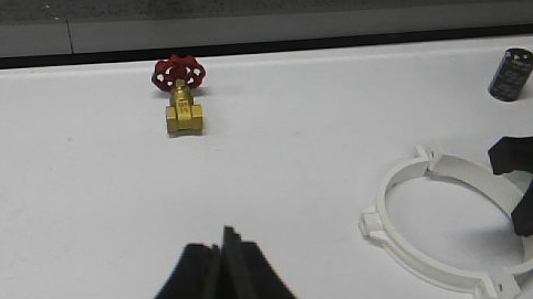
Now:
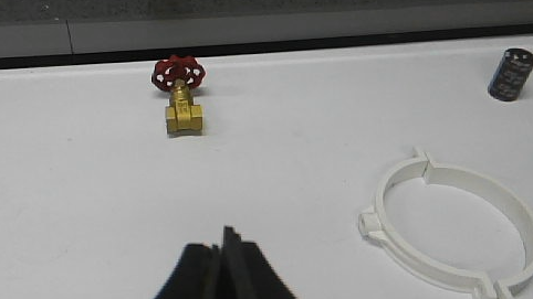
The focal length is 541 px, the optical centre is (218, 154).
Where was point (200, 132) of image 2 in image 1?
[201, 132]
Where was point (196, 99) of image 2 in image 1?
[196, 99]
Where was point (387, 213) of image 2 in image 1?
[388, 213]
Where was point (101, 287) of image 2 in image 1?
[101, 287]
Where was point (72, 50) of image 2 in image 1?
[72, 49]
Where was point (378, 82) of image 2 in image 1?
[379, 81]
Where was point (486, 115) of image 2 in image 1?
[486, 115]
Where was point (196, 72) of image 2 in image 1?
[196, 72]
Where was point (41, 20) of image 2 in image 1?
[41, 20]
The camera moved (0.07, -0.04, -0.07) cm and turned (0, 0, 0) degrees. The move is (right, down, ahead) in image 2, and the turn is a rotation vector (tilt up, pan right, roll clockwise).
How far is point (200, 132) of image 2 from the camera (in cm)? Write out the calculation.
Match in image 1: (201, 132)
Lens distortion: small
With the camera's turn undone = (201, 132) rotated by (0, 0, 0) degrees = (201, 132)
Disparity in x = 201 - 200 = 1 px, too small to triangulate
Depth: about 51.4 cm
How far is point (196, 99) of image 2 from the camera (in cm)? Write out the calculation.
Match in image 1: (196, 99)
Lens distortion: small
With the camera's turn undone = (196, 99) rotated by (0, 0, 0) degrees = (196, 99)
Disparity in x = 196 - 196 = 0 px, too small to triangulate
Depth: about 54.9 cm
